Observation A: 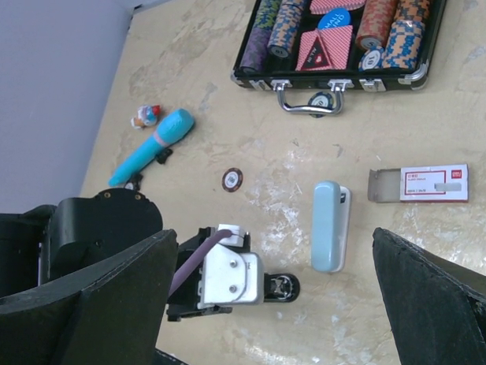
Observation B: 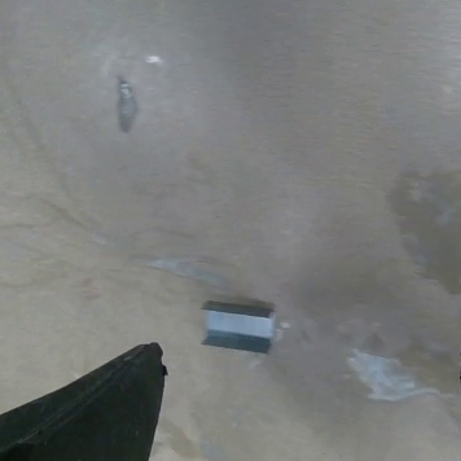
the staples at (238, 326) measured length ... 0.022 m
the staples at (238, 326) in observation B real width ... 0.016 m
